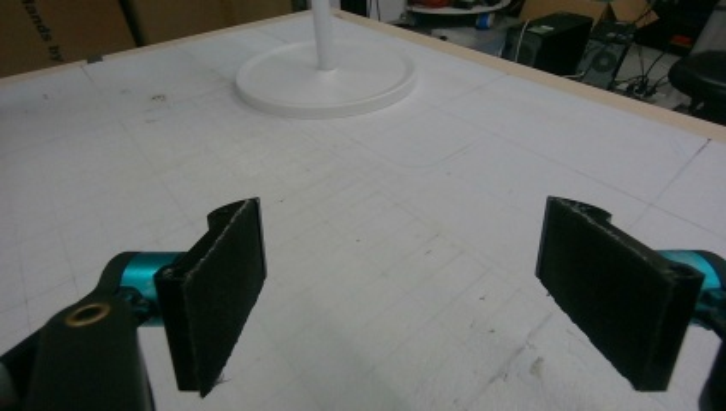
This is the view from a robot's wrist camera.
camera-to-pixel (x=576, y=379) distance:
0.169 metres
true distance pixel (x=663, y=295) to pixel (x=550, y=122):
0.317 metres
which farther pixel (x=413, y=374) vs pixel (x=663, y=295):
pixel (x=413, y=374)
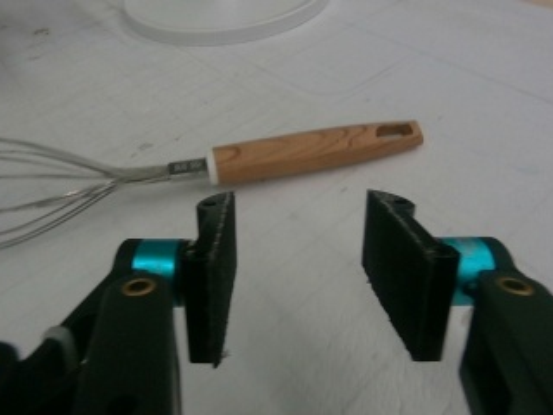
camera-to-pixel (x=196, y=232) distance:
0.188 metres
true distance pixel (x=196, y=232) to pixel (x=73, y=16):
0.334 metres
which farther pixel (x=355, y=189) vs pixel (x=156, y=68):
pixel (x=156, y=68)
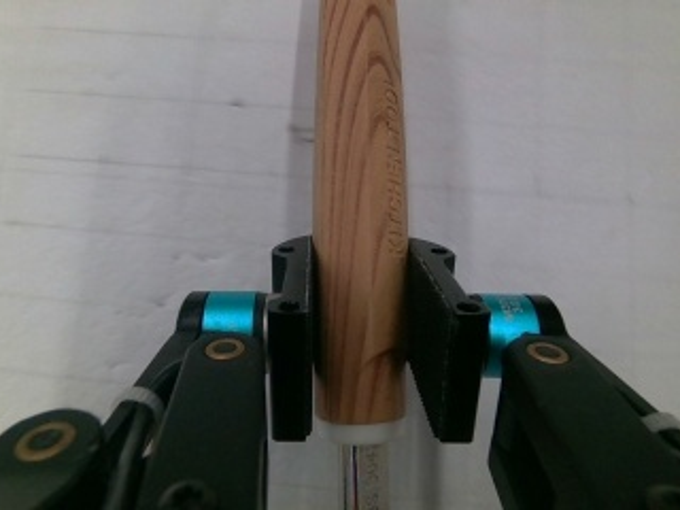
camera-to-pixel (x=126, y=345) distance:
0.114 metres
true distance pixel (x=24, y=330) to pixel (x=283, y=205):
0.074 metres
